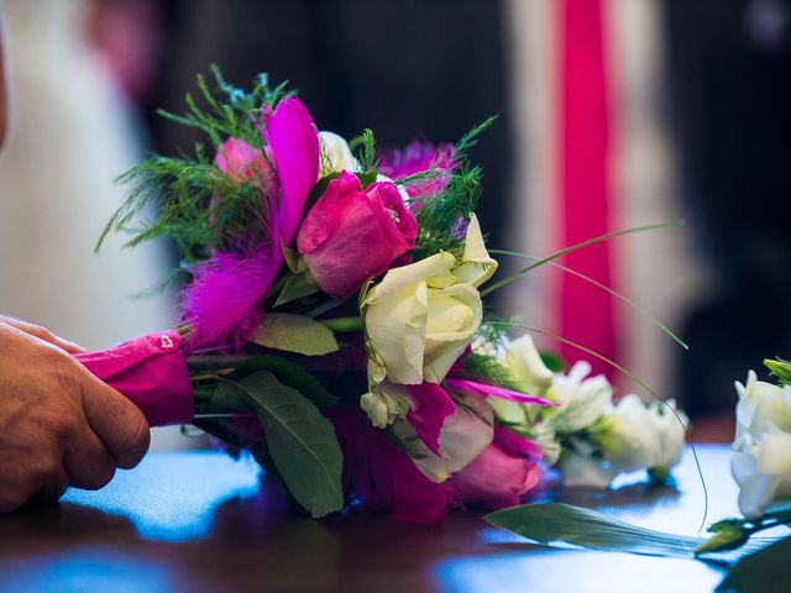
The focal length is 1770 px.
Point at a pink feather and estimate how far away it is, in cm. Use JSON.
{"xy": [281, 219], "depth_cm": 97.5}
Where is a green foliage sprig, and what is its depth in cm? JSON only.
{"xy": [198, 177], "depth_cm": 102.3}
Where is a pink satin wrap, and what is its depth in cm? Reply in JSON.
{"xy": [148, 376], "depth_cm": 99.4}
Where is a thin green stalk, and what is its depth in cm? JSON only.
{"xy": [577, 247], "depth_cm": 95.3}
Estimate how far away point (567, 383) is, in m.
1.144
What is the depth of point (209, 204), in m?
1.065
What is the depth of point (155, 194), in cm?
103.8
